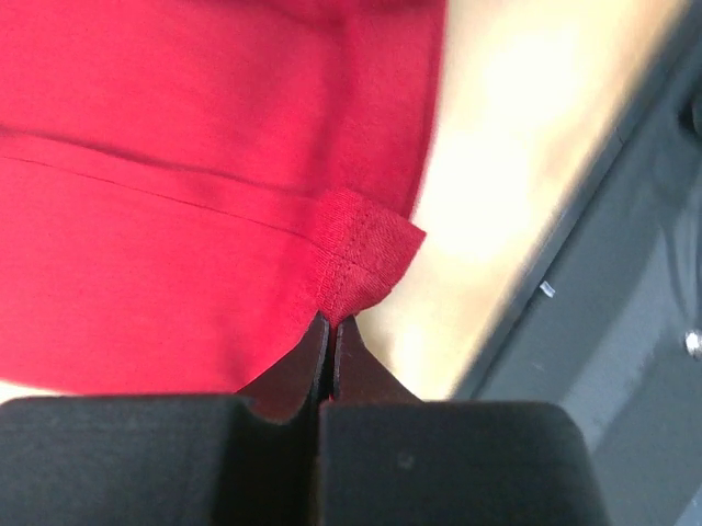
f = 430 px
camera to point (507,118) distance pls 0.199 m from the camera.
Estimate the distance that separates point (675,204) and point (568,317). The distance is about 0.074 m.
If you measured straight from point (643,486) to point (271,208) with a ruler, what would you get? Close to 0.233 m.
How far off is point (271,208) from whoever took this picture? Depth: 0.194 m.
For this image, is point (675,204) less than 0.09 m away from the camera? No
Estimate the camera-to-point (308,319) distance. Maybe 0.154 m.
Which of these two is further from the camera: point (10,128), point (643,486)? Looks like point (643,486).
